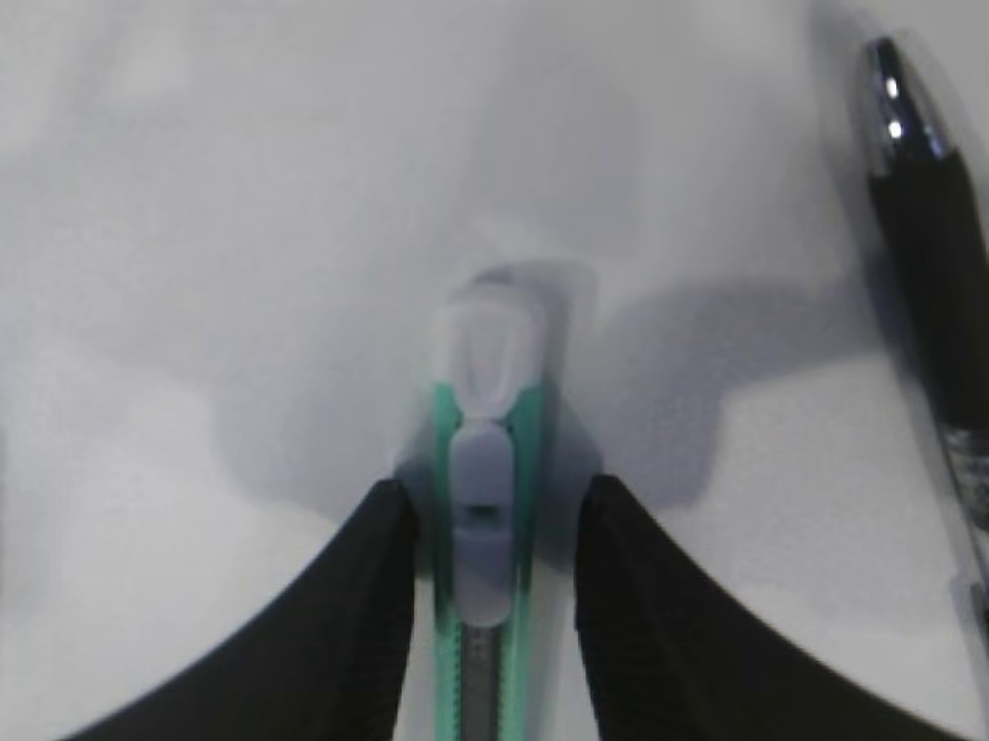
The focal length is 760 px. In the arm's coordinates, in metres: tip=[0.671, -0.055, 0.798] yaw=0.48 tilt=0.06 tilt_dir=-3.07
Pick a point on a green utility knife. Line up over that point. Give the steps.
Green utility knife: pixel (492, 324)
Where the gripper would land: (490, 501)
Offset right in the picture: about 0.001 m
Offset up in the picture: about 0.032 m
Picture right, in the arm's axes = (cos(yaw), sin(yaw)) = (cos(0.48), sin(0.48)) = (0.887, 0.462)
Picture up, in the arm's axes = (-sin(yaw), cos(yaw)) = (-0.462, 0.887)
Move = offset right * picture right + offset up * picture up = 0.001 * (0.887, 0.462) + 0.032 * (-0.462, 0.887) = (-0.014, 0.029) m
Target = tip + move = (0.671, -0.055) + (-0.014, 0.029) = (0.657, -0.026) m
Distance to move = sqrt((-0.014)^2 + 0.029^2) = 0.032 m
Lined up before the move (within 0.02 m)? 0.032 >= 0.02, so no
